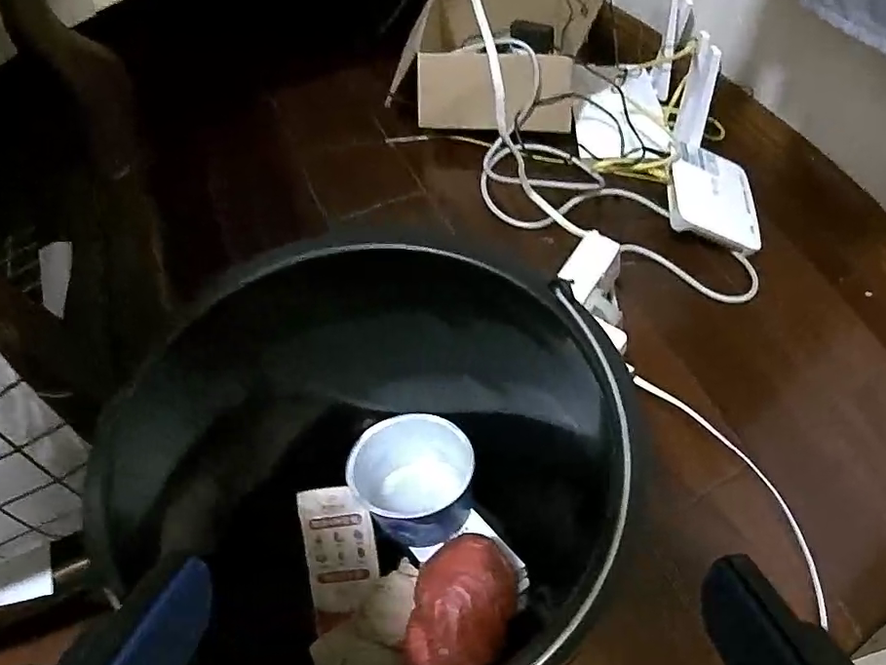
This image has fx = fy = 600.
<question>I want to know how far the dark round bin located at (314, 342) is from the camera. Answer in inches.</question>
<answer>13.7 inches</answer>
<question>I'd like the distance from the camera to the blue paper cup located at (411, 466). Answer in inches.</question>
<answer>16.9 inches</answer>
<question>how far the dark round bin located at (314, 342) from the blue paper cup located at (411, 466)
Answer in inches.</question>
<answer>5.0 inches</answer>
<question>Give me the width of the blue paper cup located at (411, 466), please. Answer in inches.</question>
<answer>3.3 inches</answer>
